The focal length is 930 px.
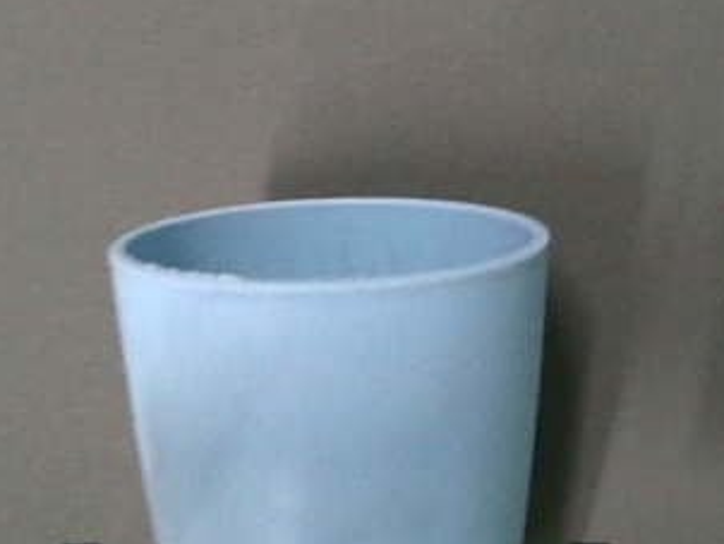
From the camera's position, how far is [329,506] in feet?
0.488

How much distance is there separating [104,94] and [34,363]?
6.9 cm

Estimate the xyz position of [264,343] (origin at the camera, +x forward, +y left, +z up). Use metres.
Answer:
(0.141, 0.015, -0.011)

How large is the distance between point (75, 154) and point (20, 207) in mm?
20

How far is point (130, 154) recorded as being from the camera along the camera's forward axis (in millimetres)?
221

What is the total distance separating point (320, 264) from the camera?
205mm

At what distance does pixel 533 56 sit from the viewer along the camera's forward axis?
0.659ft

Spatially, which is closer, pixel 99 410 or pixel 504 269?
pixel 504 269

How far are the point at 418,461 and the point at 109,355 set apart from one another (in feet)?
0.350

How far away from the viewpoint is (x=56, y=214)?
0.227 metres

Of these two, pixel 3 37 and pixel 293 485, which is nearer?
pixel 293 485

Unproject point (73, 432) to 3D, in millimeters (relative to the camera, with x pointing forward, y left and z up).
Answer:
(234, 72, -40)

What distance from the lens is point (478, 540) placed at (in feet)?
0.539

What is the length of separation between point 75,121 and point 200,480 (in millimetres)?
107

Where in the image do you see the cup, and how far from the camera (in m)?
(339, 473), 0.147 m

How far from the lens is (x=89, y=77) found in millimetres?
220

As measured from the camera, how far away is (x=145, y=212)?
222mm

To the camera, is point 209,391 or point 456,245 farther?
point 456,245
